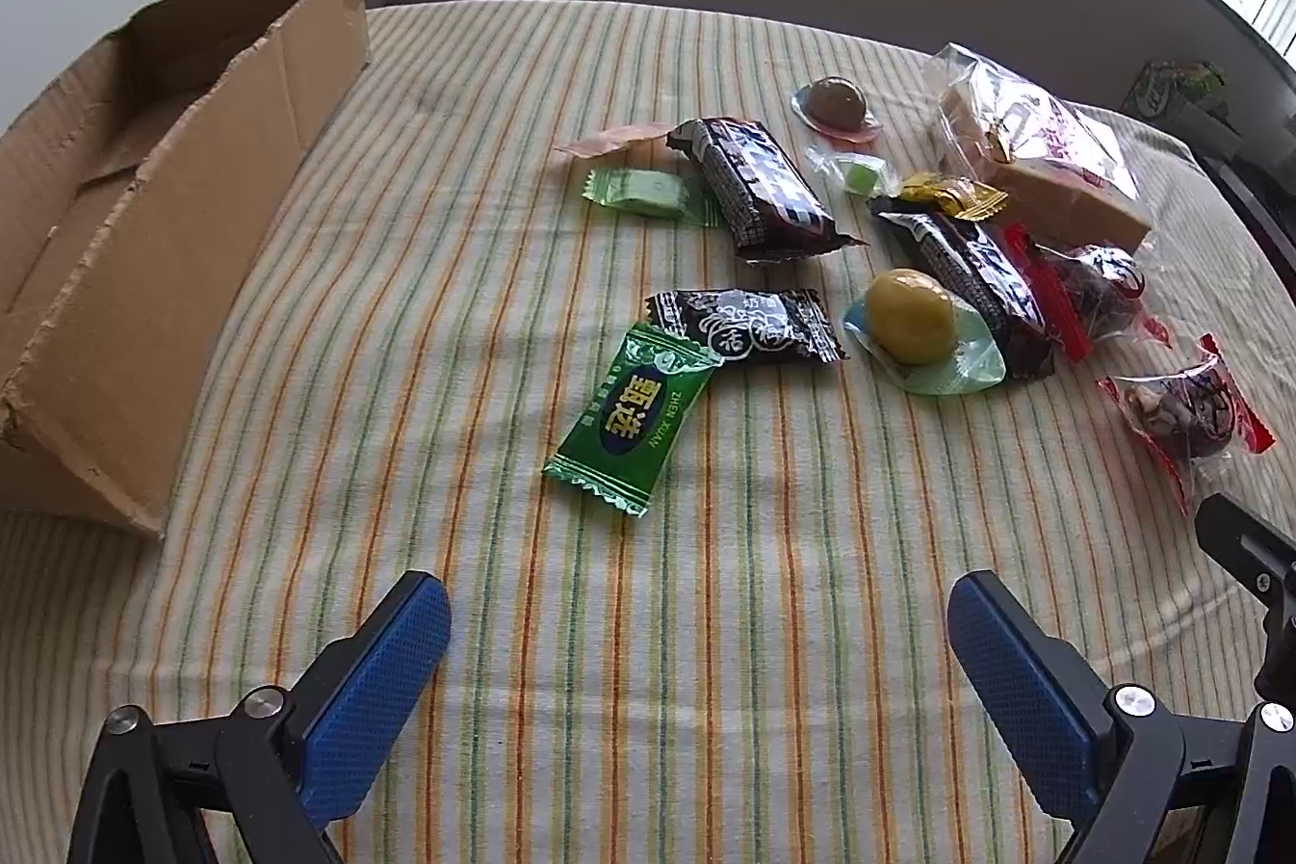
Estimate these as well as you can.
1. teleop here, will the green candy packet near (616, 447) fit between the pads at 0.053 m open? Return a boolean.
True
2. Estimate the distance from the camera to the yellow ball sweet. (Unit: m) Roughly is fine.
0.16
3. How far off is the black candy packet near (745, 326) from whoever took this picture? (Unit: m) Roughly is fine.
0.15
